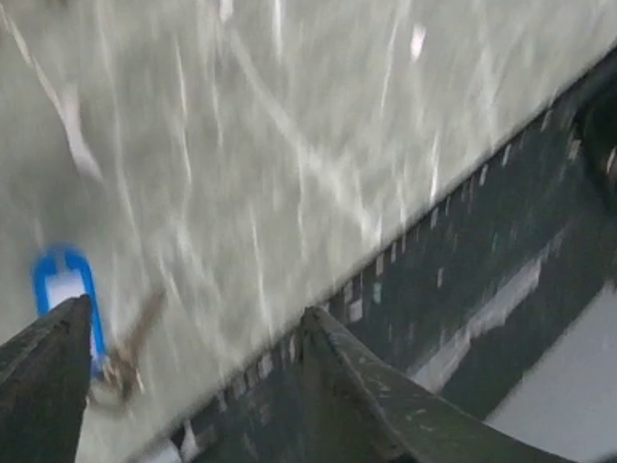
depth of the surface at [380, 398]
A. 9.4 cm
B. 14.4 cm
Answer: A
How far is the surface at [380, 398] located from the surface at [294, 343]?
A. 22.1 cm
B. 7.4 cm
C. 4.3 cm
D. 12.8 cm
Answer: A
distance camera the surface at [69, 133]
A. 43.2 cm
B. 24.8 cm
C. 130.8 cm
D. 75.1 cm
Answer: B
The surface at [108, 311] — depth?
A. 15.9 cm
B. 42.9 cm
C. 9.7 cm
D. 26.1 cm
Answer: D
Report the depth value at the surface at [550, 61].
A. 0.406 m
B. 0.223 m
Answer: A
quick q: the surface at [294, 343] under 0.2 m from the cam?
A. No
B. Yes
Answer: A
